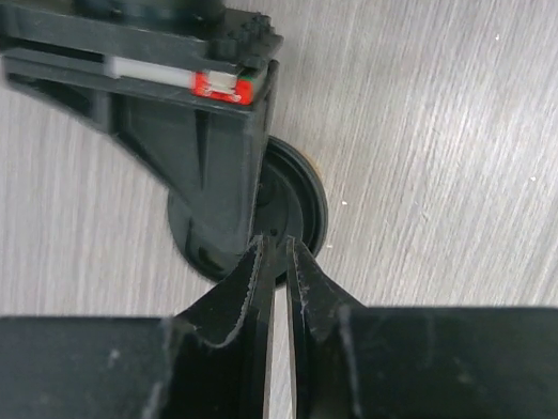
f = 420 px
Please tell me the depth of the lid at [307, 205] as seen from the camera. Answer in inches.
around 8.3 in
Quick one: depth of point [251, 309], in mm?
around 86 mm
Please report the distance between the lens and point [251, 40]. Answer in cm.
around 15.8 cm
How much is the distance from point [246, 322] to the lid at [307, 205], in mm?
around 136 mm
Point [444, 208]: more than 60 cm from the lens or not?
no
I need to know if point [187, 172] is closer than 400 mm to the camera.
yes
